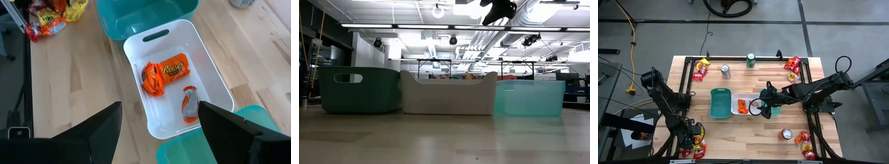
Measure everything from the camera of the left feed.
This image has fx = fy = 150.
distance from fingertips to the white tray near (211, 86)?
Roughly 0.201 metres
